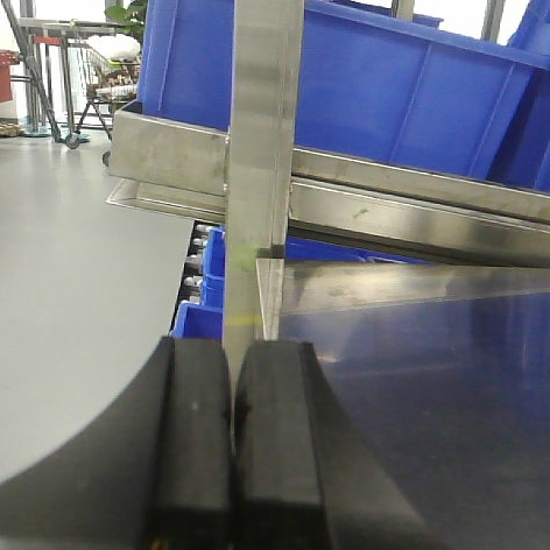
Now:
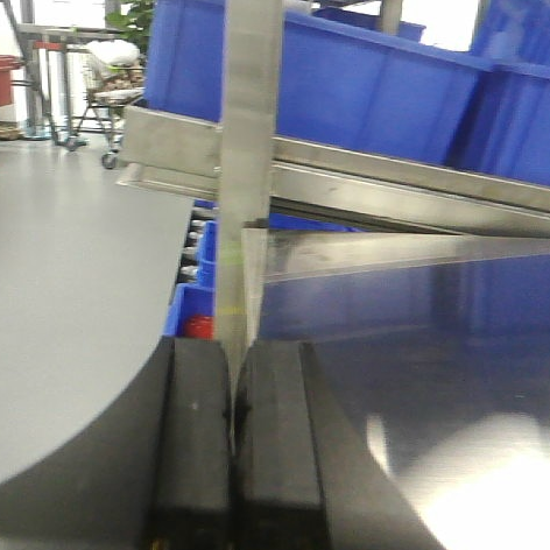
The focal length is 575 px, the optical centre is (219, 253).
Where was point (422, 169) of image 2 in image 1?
[469, 186]
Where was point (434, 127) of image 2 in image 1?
[478, 134]
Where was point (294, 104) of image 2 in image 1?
[314, 108]
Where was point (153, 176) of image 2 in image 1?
[149, 193]
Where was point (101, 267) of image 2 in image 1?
[101, 273]
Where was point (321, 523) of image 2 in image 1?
on the gripper
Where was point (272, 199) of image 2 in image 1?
[290, 222]
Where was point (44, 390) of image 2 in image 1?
[37, 411]
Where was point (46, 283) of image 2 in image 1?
[42, 291]
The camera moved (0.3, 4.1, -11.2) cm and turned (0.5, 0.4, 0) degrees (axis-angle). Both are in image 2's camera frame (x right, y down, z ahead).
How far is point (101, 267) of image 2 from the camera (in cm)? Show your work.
Match in image 1: (101, 273)
Lens distortion: small
With the camera's turn undone = (101, 273) rotated by (-0.5, -0.4, 0) degrees = (97, 278)
Disparity in y = 278 - 267 = 11 px
Pixels from centre = 278 - 253 = 25 px
Depth = (focal length * move down - pixels from centre * move ahead) / disparity = (575 * 4.1 - 25 * (-11.2)) / 11 = (2357.5 - (-280)) / 11 = 2637.5 / 11 = 239.8 cm
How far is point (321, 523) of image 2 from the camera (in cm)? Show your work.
Match in image 1: it moves with the camera, so can't triangulate
Depth by eye: about 6.9 cm
